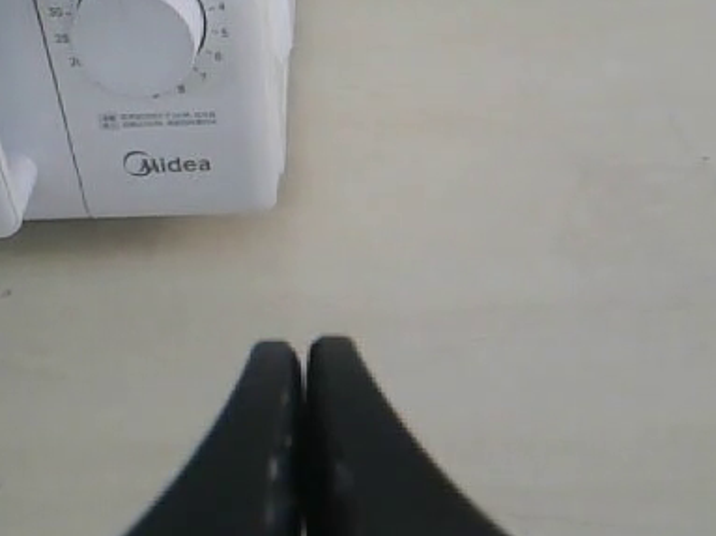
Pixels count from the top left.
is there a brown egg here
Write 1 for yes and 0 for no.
0
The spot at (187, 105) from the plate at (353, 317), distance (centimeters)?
not in the image
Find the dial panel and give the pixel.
(139, 28)
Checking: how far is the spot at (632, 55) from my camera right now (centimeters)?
roughly 52.0 centimeters
